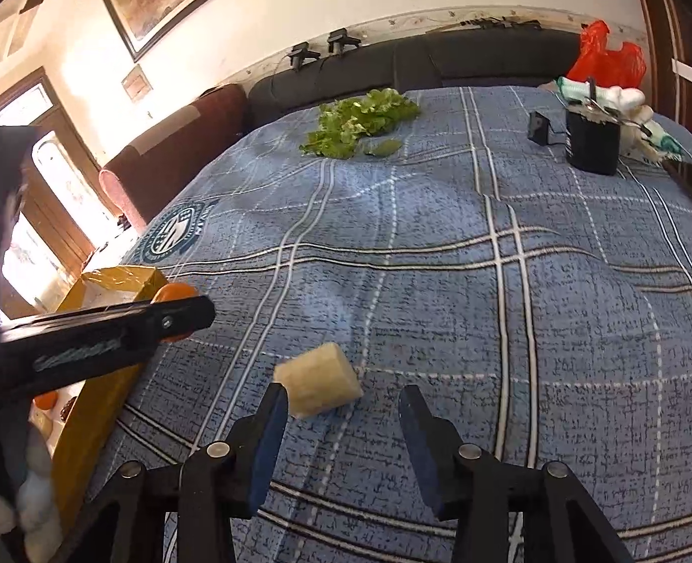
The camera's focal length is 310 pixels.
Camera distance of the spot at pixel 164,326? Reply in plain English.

The camera sees the spot at pixel 164,326 at a depth of 12.3 centimeters.

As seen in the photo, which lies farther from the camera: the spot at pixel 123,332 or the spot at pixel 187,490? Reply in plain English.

In this photo, of the spot at pixel 123,332 and the spot at pixel 187,490, the more distant one is the spot at pixel 123,332.

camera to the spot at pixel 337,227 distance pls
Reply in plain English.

The spot at pixel 337,227 is at a depth of 23.7 centimeters.

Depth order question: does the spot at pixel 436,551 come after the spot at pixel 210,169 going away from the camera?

no

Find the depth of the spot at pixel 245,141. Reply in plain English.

The z-distance from the camera to the spot at pixel 245,141 is 53.3 centimeters.

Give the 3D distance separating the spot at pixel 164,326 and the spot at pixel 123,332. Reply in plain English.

The distance from the spot at pixel 164,326 to the spot at pixel 123,332 is 4.2 centimeters.

